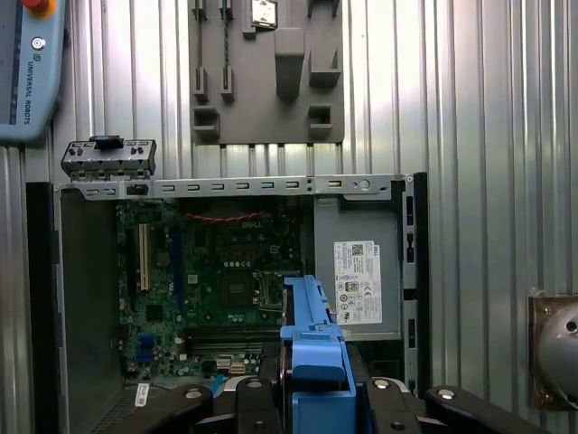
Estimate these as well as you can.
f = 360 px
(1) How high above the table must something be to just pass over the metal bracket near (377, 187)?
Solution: ~7 inches
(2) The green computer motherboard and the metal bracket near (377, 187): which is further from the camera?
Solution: the green computer motherboard
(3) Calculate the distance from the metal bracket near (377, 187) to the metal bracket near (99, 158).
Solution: ~11 inches
